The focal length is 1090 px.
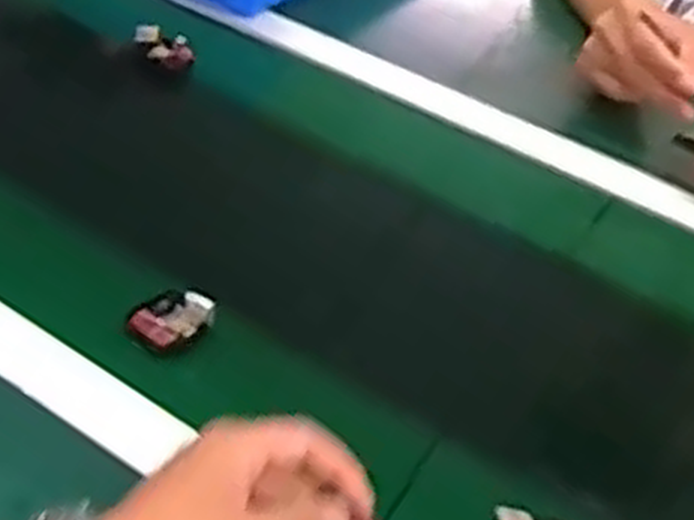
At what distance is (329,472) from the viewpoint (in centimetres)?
50.5

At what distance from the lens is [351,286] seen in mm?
836

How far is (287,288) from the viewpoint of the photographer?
826 mm

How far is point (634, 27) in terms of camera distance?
87.4cm

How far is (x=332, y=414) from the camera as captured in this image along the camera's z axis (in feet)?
2.107

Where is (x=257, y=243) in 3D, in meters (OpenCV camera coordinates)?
(-0.067, -0.012, 0.810)

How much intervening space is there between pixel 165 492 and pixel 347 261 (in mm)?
387

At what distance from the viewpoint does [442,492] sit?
24.28 inches

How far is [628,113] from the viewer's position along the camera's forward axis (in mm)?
982

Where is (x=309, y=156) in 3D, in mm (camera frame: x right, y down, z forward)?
(-28, -75, 796)

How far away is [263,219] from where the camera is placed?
80.6 cm

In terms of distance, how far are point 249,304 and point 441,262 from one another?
149mm

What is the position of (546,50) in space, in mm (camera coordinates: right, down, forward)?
(174, -189, 1017)

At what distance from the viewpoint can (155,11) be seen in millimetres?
1155
